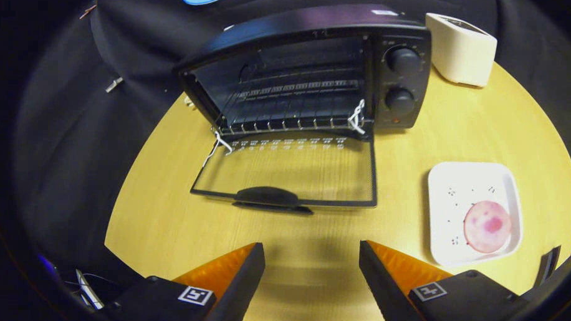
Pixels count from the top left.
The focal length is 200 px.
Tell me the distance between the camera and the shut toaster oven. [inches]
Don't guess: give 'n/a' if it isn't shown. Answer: n/a
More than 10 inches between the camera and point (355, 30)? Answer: No.
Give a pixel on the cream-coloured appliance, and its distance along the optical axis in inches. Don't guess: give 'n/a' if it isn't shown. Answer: (462, 49), 8.7 inches
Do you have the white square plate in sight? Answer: Yes.
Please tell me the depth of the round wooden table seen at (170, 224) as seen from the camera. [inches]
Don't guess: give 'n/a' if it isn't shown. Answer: 12.7 inches.
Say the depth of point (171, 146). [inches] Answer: 18.2 inches.
